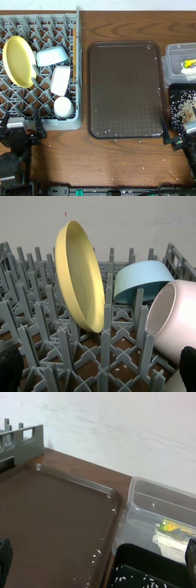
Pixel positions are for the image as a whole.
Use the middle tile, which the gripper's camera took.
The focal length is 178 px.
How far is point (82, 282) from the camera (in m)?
0.335
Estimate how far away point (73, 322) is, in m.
0.278
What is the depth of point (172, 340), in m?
0.214
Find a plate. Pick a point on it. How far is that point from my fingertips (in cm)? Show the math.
Where the fingertips would meet: pixel (97, 356), depth ≈ 9.5 cm
Plate: pixel (81, 282), depth ≈ 32.9 cm
Ahead = object depth - fingertip depth = 32.9 - 9.5 = 23.4 cm
Right of the fingertips ≈ -3.1 cm
Down from the fingertips ≈ -5.5 cm
Straight-line distance = √(ahead² + right² + down²) = √(23.4² + (-3.1)² + (-5.5)²) = 24.2 cm
